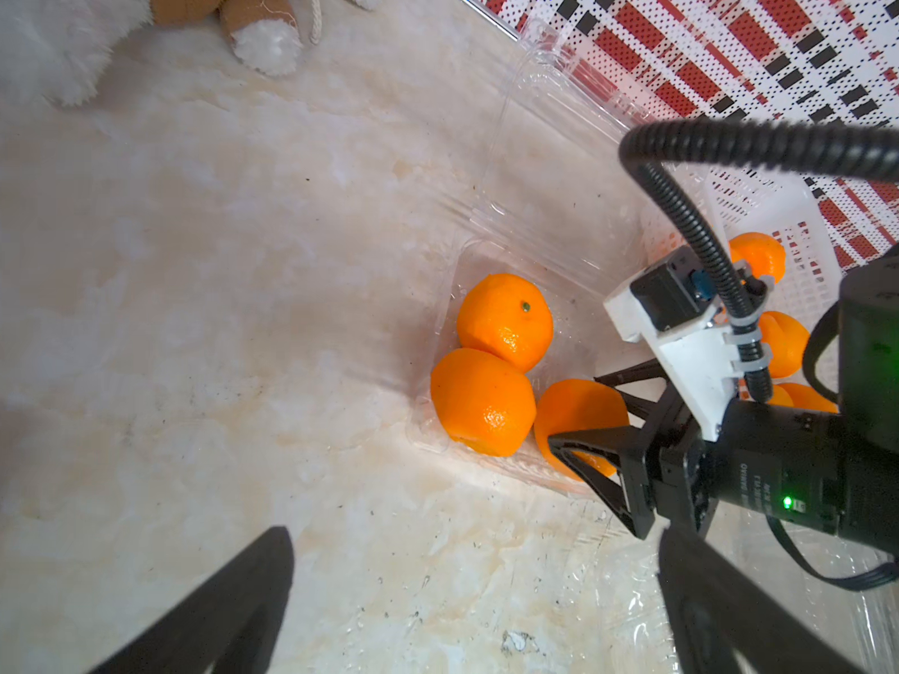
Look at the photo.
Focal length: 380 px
the orange at (504, 317) lateral side ... right
depth of the orange at (504, 317) (cm) ... 27.2
